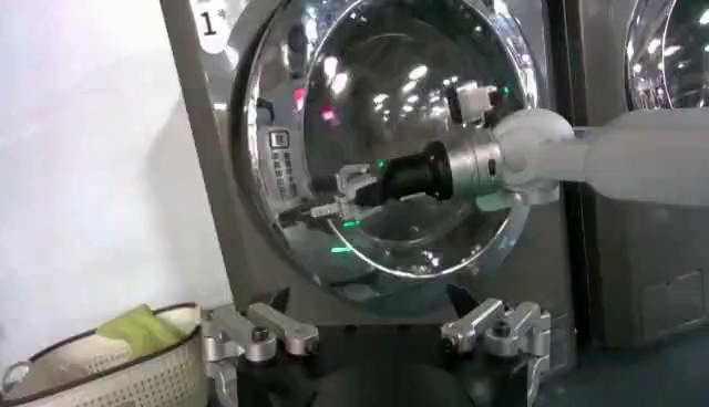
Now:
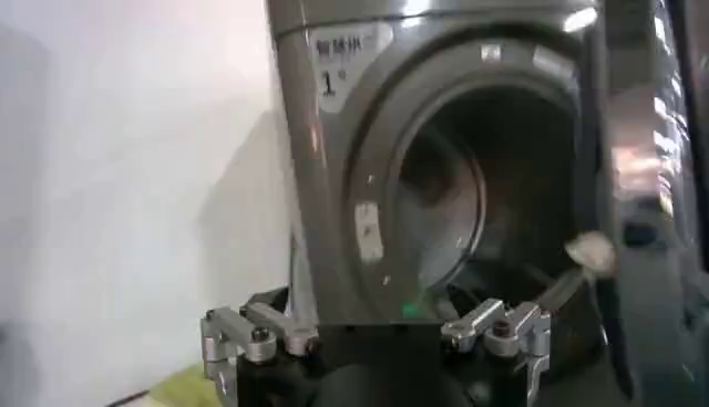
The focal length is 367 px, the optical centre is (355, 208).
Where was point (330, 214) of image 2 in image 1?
[222, 152]
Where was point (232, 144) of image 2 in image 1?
[170, 95]
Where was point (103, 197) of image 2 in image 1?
[40, 153]
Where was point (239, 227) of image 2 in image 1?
[185, 178]
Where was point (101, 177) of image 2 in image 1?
[35, 132]
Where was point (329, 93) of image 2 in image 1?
[210, 33]
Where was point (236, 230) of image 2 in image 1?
[182, 181]
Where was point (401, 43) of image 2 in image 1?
out of view
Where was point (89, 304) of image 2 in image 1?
[40, 258]
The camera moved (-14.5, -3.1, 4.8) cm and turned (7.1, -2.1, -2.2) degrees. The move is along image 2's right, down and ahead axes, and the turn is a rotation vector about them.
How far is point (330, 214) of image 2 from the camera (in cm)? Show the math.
Same point in image 1: (222, 152)
Lens distortion: small
Corrected for the turn = (222, 152) rotated by (-7.1, 2.1, 2.2) degrees = (240, 194)
Shift in x = 240 − 330 = -90 px
Pixels from centre = 240 − 355 = -115 px
Depth = (focal length × move right − pixels from centre × move ahead) ÷ shift = (367 × (-14.5) − (-115) × 4.8) ÷ (-90) = (-5321.5 − (-552)) ÷ (-90) = -4769.5 ÷ (-90) = 53.0 cm
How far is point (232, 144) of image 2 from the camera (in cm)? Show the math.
Same point in image 1: (170, 95)
Lens distortion: small
Corrected for the turn = (170, 95) rotated by (-7.1, 2.1, 2.2) degrees = (195, 138)
Shift in x = 195 − 232 = -37 px
Pixels from centre = 195 − 355 = -160 px
Depth = (focal length × move right − pixels from centre × move ahead) ÷ shift = (367 × (-14.5) − (-160) × 4.8) ÷ (-37) = (-5321.5 − (-768)) ÷ (-37) = -4553.5 ÷ (-37) = 123.1 cm
